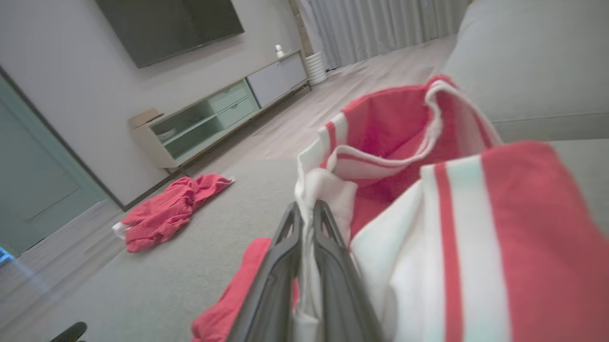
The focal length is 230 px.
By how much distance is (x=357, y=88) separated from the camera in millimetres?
2236

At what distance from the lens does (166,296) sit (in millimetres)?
266

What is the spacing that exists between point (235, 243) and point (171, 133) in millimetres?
1933

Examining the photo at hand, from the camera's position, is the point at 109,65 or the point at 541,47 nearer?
the point at 541,47

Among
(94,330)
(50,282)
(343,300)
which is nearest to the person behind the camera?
(343,300)

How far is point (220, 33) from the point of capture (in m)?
2.227

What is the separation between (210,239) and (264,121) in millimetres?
2404

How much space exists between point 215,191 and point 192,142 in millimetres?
1826

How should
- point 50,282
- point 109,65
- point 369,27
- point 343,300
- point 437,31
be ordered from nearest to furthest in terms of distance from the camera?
point 343,300 → point 50,282 → point 109,65 → point 437,31 → point 369,27

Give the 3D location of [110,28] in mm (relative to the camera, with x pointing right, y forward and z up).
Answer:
(-1457, 1668, 1215)

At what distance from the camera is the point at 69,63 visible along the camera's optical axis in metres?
1.529

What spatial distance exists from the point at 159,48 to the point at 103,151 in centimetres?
94.3

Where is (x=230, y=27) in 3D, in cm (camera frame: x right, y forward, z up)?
(-73.9, 230.2, 162.7)

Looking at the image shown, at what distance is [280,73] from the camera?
2.514 m

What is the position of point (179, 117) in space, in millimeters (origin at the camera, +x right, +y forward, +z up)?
(-1053, 1945, 610)

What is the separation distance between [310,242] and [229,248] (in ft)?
0.738

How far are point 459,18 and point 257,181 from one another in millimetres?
3398

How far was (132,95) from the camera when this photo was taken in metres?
1.830

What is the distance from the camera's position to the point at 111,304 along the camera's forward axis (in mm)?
306

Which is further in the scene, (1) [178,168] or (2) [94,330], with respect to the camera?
(1) [178,168]

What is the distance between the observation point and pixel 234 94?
212.7 cm

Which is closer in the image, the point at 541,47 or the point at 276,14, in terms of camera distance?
the point at 541,47

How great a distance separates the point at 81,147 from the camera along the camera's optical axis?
1.637 m
